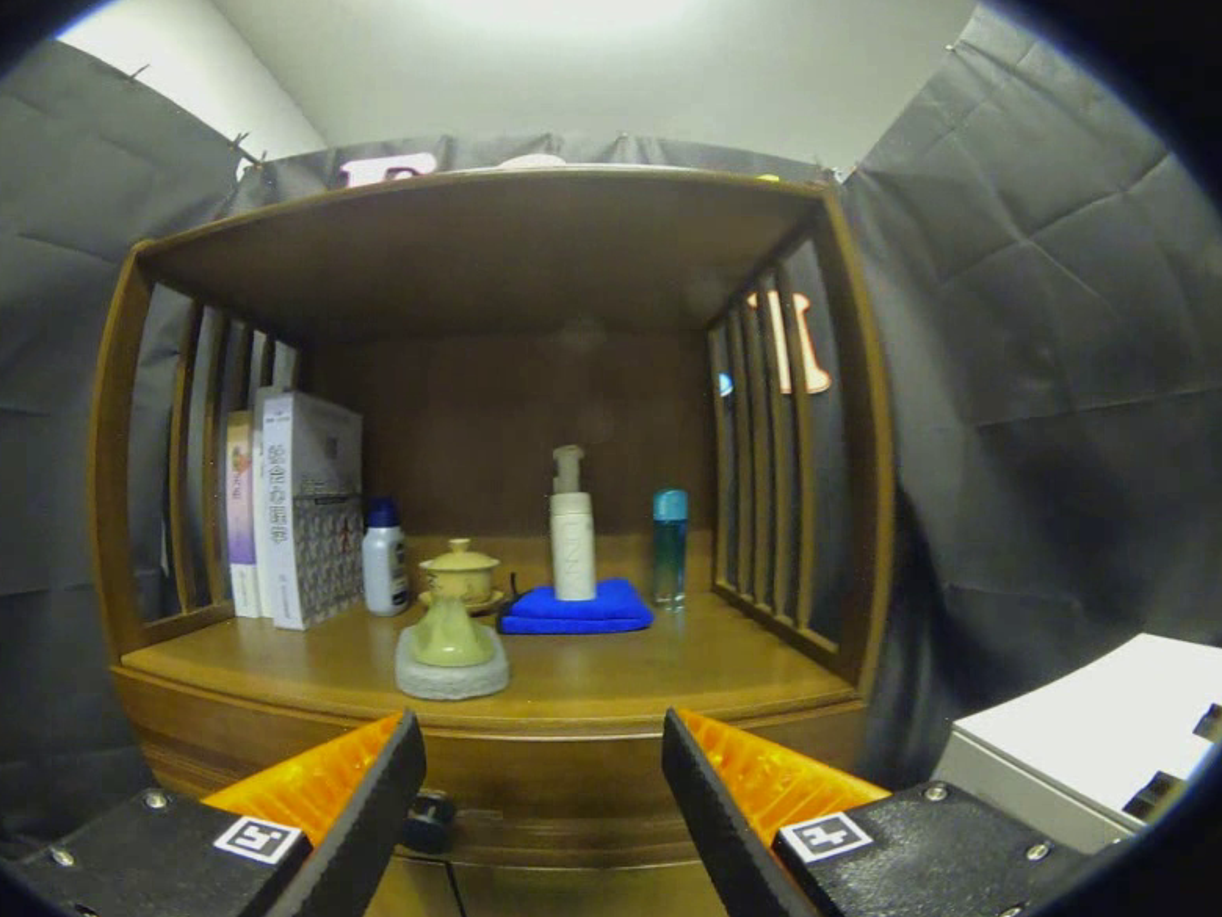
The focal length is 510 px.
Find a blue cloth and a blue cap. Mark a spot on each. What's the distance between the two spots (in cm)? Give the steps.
Blue cloth: pixel (614, 610), depth ≈ 49.9 cm
Blue cap: pixel (671, 500), depth ≈ 61.4 cm
Gap in the image plane ≈ 15.1 cm
Depth gap = 61.4 - 49.9 = 11.5 cm
Distance = √(gap in the image plane² + depth gap²) = √(15.1² + 11.5²) = 19.0 cm
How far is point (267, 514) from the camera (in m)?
0.473
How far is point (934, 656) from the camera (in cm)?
79.5
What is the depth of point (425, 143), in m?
1.144
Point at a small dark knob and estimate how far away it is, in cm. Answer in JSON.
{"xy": [426, 826], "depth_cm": 23.7}
